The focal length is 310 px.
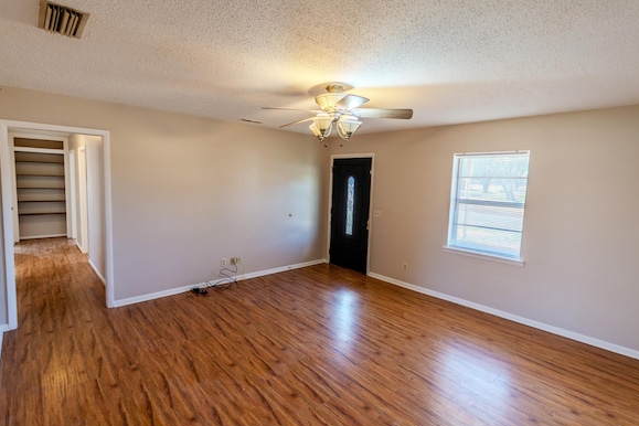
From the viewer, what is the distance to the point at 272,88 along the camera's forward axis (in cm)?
277

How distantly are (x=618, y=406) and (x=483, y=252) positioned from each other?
6.33 ft

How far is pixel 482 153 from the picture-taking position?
395cm

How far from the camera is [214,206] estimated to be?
451 cm

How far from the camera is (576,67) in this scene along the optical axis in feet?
6.89

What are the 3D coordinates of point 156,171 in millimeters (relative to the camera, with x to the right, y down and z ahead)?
(-2100, -534, 3915)

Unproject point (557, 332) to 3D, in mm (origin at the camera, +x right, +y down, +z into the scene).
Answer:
(2670, 1339, 3481)

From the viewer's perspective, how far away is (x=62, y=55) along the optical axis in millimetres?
2156

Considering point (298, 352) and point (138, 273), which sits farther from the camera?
point (138, 273)

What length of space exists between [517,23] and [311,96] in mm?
1780

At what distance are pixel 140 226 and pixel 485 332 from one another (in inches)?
169

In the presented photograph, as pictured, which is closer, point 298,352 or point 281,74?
point 281,74

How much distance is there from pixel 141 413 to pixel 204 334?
1.08 metres

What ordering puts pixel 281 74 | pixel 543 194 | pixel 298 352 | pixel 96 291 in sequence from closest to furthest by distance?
pixel 281 74 → pixel 298 352 → pixel 543 194 → pixel 96 291

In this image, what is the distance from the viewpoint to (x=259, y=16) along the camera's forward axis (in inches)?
61.4

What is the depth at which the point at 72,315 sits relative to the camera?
3520 mm

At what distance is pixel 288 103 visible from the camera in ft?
10.7

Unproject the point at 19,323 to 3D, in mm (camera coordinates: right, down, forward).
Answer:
(-3226, 1189, 3281)

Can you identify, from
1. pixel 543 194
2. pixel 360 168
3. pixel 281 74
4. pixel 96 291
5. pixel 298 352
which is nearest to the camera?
pixel 281 74

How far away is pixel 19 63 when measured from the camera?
2.32m

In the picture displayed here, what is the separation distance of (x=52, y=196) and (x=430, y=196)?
8693 millimetres

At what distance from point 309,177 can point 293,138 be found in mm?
771

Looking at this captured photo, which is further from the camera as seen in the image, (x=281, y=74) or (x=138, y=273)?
(x=138, y=273)
